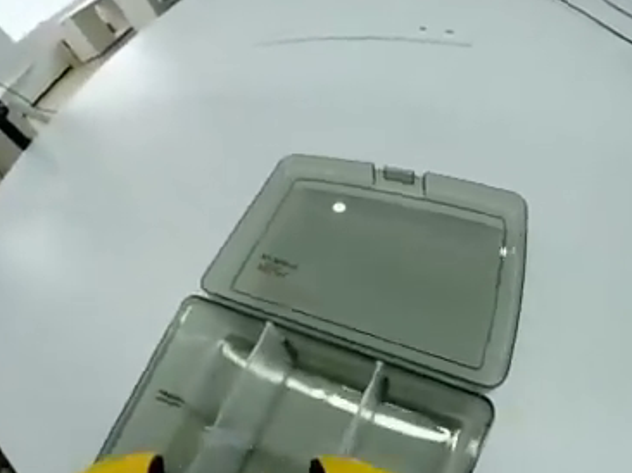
distance the open plastic box near (465, 461) to the spot at (252, 40):
53.7 cm
est. distance the spot at (106, 109) to the spot at (543, 189):
58.2 cm
lens-to-open plastic box near (465, 461) distance:
11.4 cm
measured depth of the spot at (313, 26):
45.5 cm
